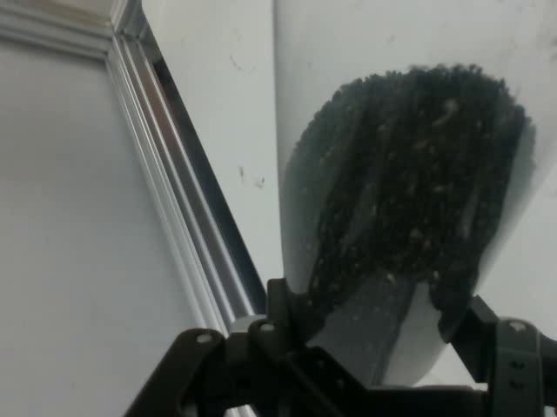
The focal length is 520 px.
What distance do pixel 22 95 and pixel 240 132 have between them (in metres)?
0.407

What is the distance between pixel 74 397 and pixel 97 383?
0.092 ft

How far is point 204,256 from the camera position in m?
0.681

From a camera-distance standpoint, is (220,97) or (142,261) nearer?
(220,97)

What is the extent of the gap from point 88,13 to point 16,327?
0.598 m

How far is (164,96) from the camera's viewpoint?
867mm

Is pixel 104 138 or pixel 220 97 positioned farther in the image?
pixel 104 138

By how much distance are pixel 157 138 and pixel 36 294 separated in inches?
12.12

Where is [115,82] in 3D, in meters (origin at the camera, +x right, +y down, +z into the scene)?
(-0.278, -0.213, 0.900)

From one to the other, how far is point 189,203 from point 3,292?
0.831 ft

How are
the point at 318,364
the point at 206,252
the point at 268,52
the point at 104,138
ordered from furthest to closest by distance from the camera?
the point at 104,138 > the point at 206,252 > the point at 268,52 > the point at 318,364

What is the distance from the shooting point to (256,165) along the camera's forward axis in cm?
52.8

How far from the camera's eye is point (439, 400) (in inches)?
4.01

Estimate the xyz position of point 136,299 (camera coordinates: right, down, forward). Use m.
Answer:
(-0.174, 0.112, 0.643)

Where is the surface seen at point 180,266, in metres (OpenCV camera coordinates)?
(-0.130, 0.077, 0.695)

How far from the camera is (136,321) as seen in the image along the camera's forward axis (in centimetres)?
62.2

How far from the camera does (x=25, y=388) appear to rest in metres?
0.507

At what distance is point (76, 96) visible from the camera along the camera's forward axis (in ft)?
2.735

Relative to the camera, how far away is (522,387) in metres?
0.103

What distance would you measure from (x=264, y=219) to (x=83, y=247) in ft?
0.874

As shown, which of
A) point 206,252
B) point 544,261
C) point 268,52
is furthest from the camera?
point 206,252

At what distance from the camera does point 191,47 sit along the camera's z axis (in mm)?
651

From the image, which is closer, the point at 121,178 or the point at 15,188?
the point at 15,188
